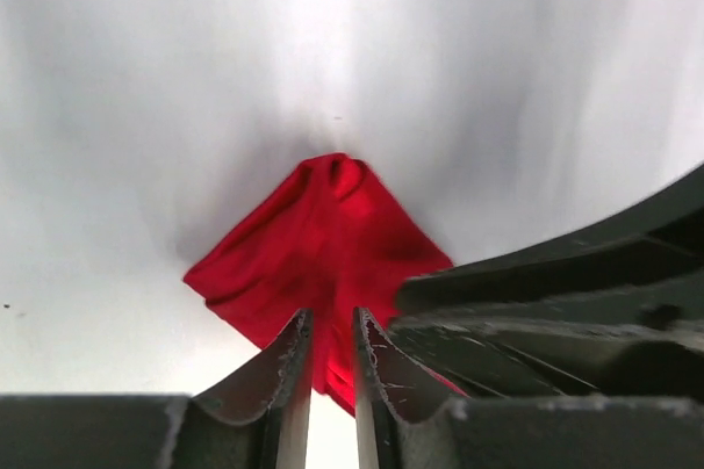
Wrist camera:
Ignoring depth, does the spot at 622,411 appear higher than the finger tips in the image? no
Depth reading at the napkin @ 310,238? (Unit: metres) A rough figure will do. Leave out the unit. 0.16
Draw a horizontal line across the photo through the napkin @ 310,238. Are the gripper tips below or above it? below
